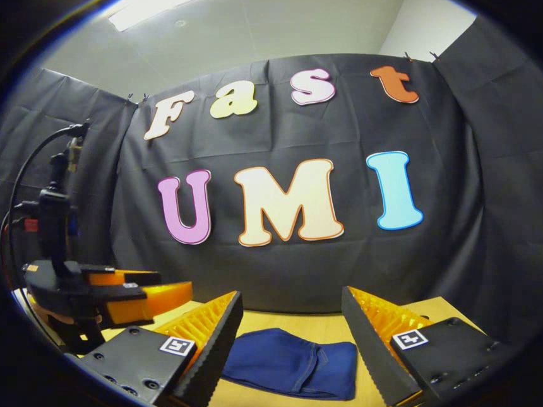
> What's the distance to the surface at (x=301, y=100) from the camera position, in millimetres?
778 millimetres
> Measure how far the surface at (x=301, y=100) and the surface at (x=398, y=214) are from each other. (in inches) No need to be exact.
26 inches
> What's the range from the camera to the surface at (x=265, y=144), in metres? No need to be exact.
0.77 metres
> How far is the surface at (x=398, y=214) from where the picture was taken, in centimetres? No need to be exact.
57 centimetres
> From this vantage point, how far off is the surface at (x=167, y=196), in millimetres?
862 millimetres
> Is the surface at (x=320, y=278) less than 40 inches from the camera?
yes
